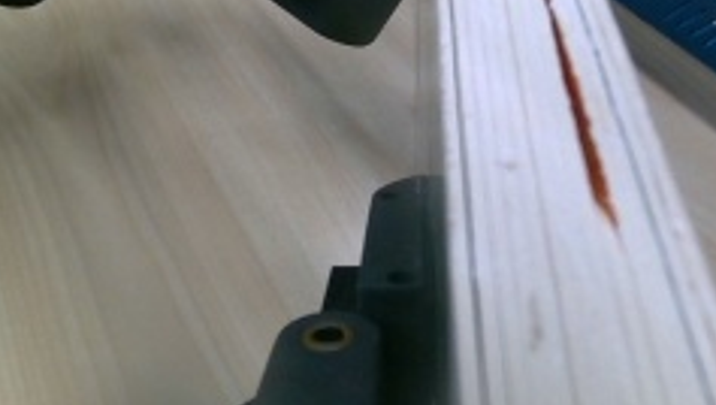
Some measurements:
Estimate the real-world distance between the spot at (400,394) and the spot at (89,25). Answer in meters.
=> Around 0.252 metres.
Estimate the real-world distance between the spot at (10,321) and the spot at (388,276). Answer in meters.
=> Around 0.155 metres.
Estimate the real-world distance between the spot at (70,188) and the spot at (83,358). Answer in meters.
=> Around 0.064 metres.
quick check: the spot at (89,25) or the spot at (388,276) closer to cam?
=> The spot at (388,276) is nearer.
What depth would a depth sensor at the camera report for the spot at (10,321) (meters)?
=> Roughly 0.195 metres from the viewpoint.
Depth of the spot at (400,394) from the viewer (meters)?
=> 0.077 metres, roughly.
